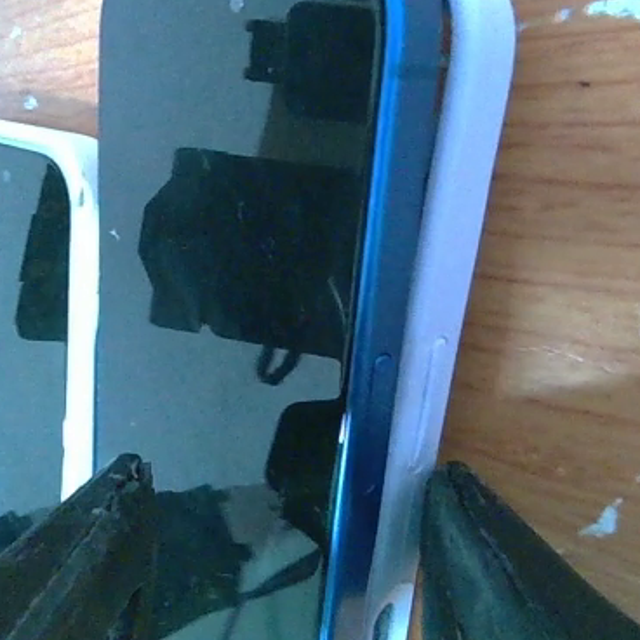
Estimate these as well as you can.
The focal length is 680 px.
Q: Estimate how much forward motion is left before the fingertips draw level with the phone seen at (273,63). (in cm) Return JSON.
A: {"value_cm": 1.2}
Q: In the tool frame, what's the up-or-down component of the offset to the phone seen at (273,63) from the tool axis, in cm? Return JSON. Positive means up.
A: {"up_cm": 5.6}
